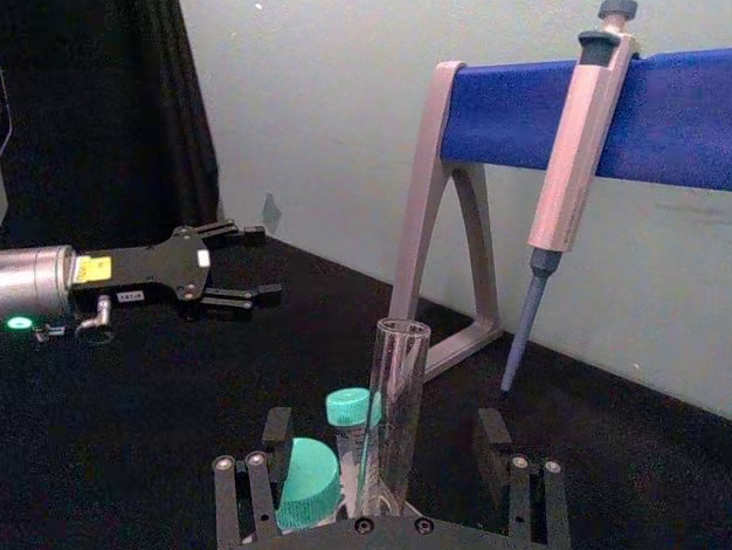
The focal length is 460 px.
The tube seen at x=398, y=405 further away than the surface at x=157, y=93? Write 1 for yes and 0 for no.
0
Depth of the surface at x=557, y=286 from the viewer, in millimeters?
Roughly 450 millimeters from the viewpoint.
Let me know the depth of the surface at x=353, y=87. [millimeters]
Estimated at 587 millimeters.
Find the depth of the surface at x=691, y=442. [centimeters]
34.4 centimeters, roughly.
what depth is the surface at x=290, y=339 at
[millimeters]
510 millimeters or so.
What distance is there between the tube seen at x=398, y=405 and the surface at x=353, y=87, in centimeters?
It comes to 52.9 centimeters.
